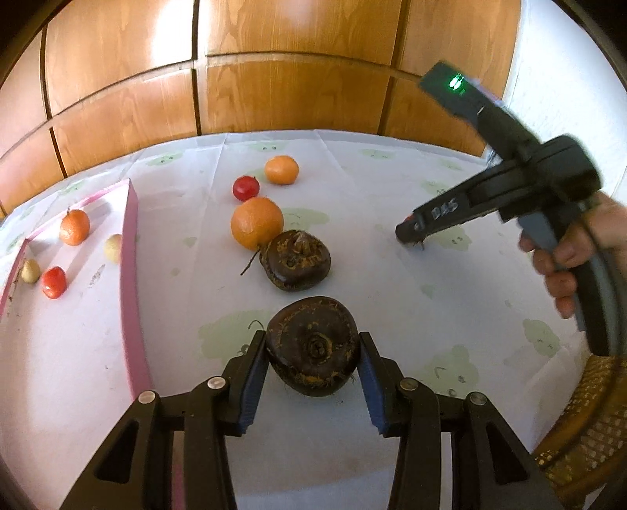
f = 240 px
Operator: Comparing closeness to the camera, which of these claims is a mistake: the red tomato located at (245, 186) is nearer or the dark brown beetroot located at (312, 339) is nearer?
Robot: the red tomato is nearer
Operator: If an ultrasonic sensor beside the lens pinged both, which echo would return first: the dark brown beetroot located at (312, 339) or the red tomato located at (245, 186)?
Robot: the dark brown beetroot
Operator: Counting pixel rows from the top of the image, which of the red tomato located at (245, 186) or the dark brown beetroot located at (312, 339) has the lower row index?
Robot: the red tomato
